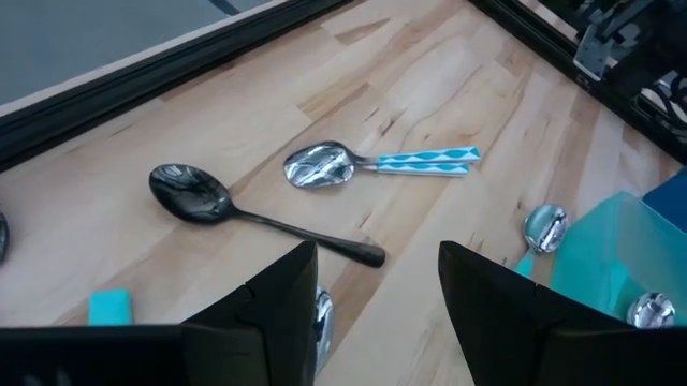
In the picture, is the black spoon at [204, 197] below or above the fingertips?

above

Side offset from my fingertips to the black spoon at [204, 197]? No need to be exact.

0.10 metres left

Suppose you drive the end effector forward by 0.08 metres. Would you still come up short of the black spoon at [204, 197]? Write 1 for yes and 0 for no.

1

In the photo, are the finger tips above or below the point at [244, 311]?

above

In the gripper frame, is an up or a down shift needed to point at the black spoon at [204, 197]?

down

